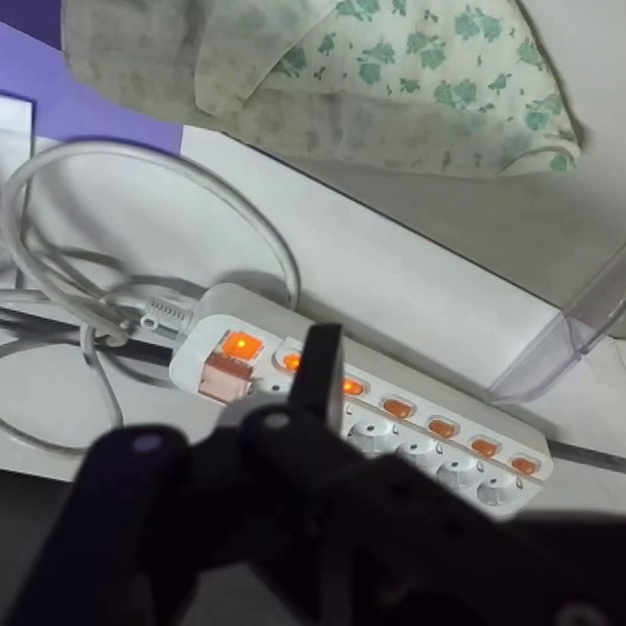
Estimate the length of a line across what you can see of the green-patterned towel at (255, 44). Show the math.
Physical span: about 26.2 cm
Edges: (63, 44), (537, 44)
Span in the image = 537 - 63 = 474 px
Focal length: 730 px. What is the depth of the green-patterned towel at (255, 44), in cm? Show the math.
Distance from the camera = focal length * physical span / span in the image = 730 * 26.2 / 474 = 40.4 cm
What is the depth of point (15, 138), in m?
0.439
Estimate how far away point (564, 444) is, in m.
0.589
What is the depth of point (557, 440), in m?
0.586
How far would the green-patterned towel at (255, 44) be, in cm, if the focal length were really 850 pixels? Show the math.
Distance from the camera = focal length * physical span / span in the image = 850 * 26.2 / 474 = 47.0 cm
